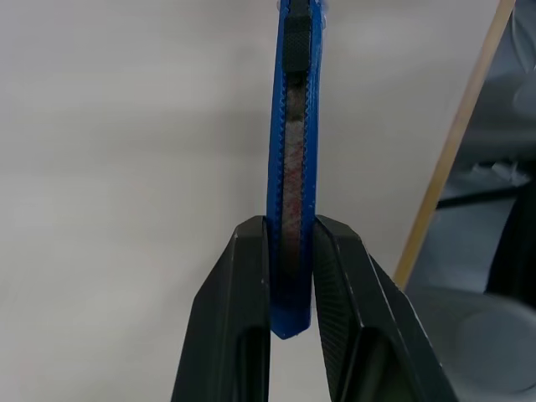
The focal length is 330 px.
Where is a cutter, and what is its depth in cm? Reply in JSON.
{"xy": [292, 151], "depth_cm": 9.0}
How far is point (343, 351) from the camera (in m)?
0.063
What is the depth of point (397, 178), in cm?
11.8
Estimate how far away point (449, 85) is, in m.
0.120
